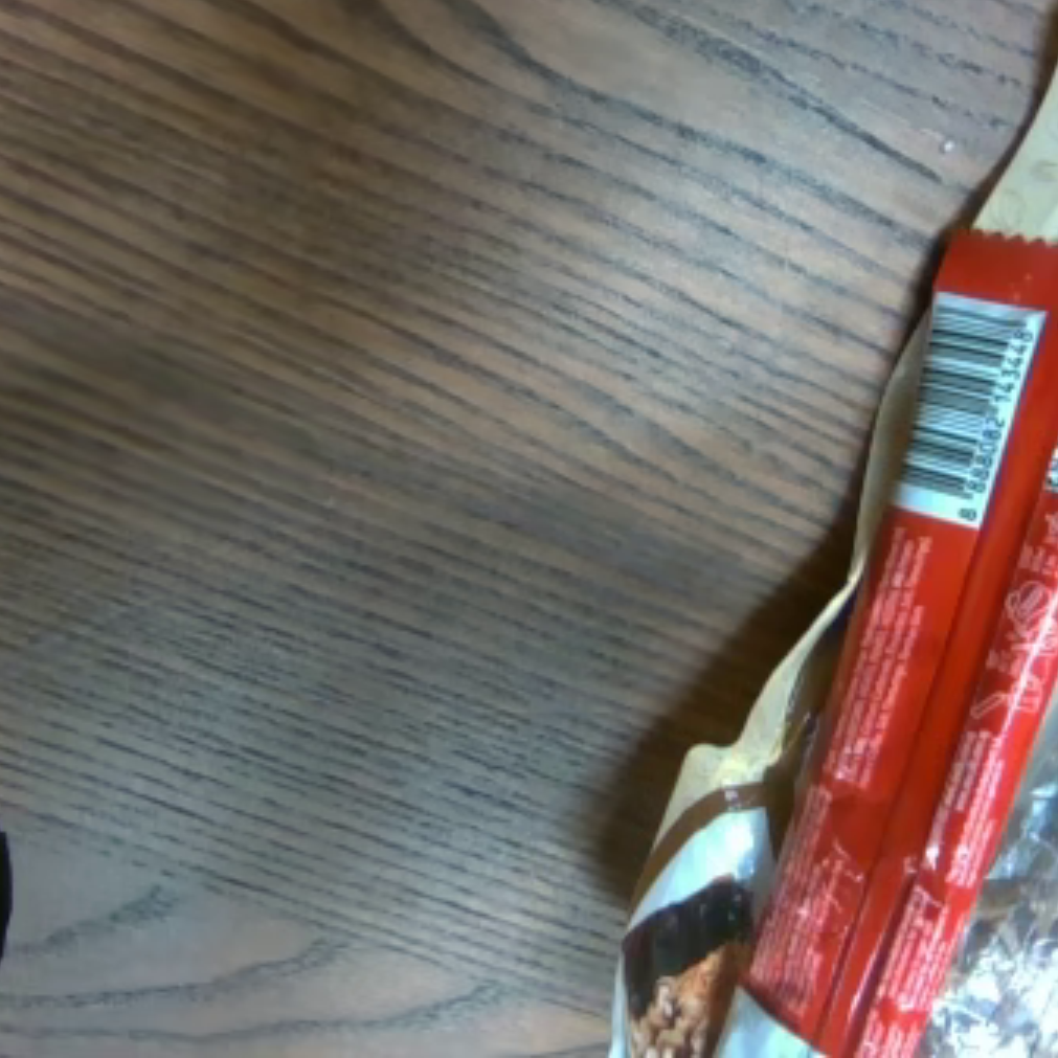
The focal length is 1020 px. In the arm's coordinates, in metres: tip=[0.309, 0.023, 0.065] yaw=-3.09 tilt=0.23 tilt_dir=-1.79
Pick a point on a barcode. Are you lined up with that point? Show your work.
Barcode: pixel (981, 334)
Spot straight below the gripper: (500, 595)
Error right in the image ≈ 0.069 m
Error up in the image ≈ 0.043 m
Image right, in the arm's axes = (cos(yaw), sin(yaw)) = (cos(-3.09), sin(-3.09)) = (-0.999, -0.052)
Image up, in the arm's axes = (-sin(yaw), cos(yaw)) = (0.052, -0.999)
Move = error right · image right + error up · image up = 0.069 · (-0.999, -0.052) + 0.043 · (0.052, -0.999) = (-0.067, -0.047) m
New position = tip + move = (0.309, 0.023) + (-0.067, -0.047) = (0.242, -0.024) m
Length of the move = √((-0.067)² + (-0.047)²) = 0.082 m
Lined up (within 0.02 m)? 0.082 ≥ 0.02, so no
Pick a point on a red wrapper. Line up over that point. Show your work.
Red wrapper: pixel (1056, 324)
Spot straight below the gripper: (500, 595)
Error right in the image ≈ 0.077 m
Error up in the image ≈ 0.045 m
Image right, in the arm's axes = (cos(yaw), sin(yaw)) = (cos(-3.09), sin(-3.09)) = (-0.999, -0.052)
Image up, in the arm's axes = (-sin(yaw), cos(yaw)) = (0.052, -0.999)
Move = error right · image right + error up · image up = 0.077 · (-0.999, -0.052) + 0.045 · (0.052, -0.999) = (-0.075, -0.049) m
New position = tip + move = (0.309, 0.023) + (-0.075, -0.049) = (0.234, -0.026) m
Length of the move = √((-0.075)² + (-0.049)²) = 0.090 m
Already lined up (within 0.02 m)? 0.090 ≥ 0.02, so no
